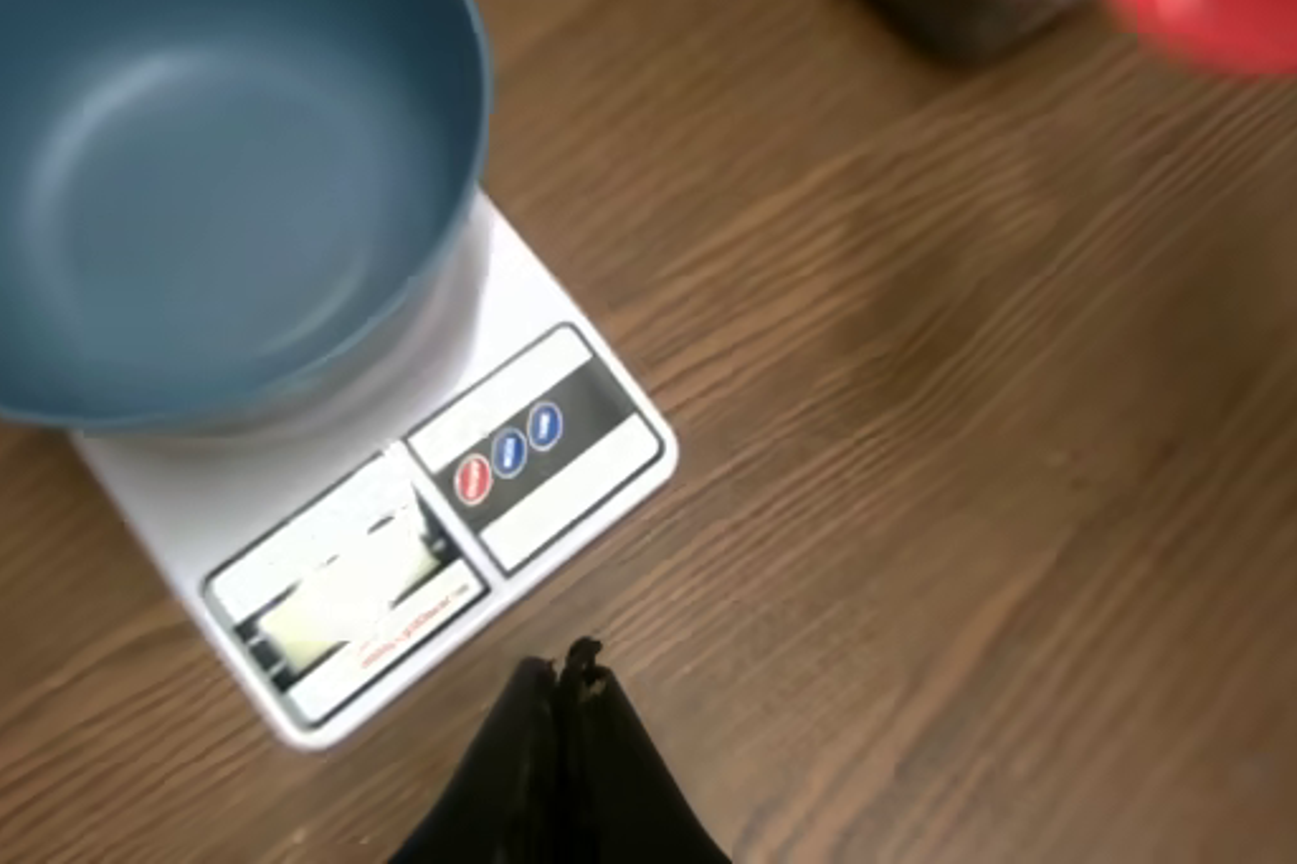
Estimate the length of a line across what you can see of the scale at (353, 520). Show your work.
True span ≈ 15.0 cm
Opposite edges: (186, 605), (583, 315)
Apparent span = √((583 - 186)² + (605 - 315)²) = 492 px
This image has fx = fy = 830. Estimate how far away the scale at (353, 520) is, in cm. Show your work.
Depth = focal length · true span / apparent span = 830 · 15.0 / 492 = 25.3 cm
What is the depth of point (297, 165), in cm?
25.8
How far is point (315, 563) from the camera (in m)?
0.247
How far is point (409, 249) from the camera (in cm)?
24.6
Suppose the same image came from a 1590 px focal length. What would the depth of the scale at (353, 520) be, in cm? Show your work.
Depth = focal length · true span / apparent span = 1590 · 15.0 / 492 = 48.5 cm
